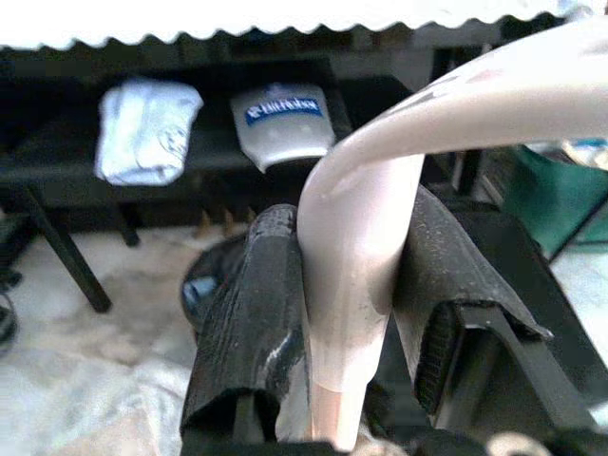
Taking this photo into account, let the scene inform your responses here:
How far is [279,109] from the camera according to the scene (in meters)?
0.700

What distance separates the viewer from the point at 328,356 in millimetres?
94

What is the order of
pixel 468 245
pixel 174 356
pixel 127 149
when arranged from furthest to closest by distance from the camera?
pixel 174 356
pixel 127 149
pixel 468 245

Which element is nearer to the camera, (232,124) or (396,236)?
(396,236)

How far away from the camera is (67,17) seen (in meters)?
0.583

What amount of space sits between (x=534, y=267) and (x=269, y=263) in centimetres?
80.5

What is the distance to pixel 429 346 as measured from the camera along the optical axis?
0.064 m

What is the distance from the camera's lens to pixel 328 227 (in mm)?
68

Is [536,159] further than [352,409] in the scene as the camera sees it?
Yes

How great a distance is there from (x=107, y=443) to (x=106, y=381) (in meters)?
0.131

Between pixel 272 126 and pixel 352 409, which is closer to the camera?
pixel 352 409

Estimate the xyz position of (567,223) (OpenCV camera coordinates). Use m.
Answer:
(0.669, 0.004, 0.966)

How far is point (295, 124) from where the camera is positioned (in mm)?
675

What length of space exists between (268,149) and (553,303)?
1.835 ft

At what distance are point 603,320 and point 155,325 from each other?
105.7 centimetres

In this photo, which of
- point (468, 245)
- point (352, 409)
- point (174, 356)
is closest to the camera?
point (468, 245)

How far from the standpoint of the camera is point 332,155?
0.208 ft

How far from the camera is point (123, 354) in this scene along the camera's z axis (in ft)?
2.884

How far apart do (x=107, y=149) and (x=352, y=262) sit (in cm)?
68.7

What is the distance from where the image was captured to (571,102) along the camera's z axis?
55 millimetres

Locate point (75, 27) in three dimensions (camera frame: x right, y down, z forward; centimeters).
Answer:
(-35.6, -30.3, 59.0)

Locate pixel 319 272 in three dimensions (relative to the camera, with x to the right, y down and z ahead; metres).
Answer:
(0.003, 0.010, 0.075)

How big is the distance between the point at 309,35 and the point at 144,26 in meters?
0.257
